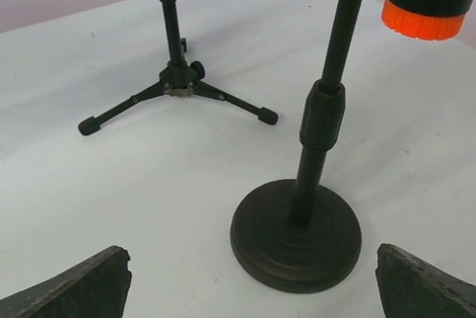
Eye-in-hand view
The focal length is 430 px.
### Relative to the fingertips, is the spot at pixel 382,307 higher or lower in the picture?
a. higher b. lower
b

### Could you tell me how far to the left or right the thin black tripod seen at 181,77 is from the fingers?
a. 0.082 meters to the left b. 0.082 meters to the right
a

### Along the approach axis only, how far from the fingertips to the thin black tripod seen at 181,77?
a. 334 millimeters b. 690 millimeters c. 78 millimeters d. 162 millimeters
a

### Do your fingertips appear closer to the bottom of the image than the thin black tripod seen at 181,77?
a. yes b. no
a

